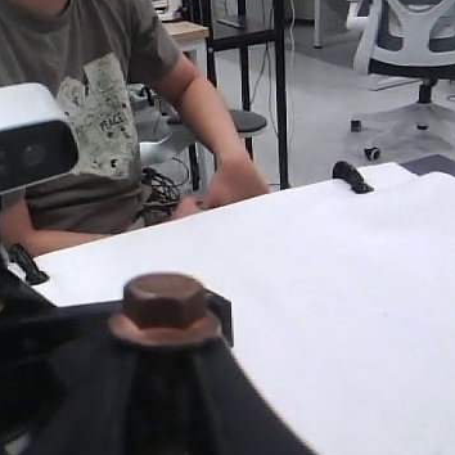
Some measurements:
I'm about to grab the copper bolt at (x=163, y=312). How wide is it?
I'd say 16 mm.
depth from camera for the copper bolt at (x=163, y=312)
About 111 mm from the camera.
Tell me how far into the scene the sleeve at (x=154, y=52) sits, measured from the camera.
948 mm or so.
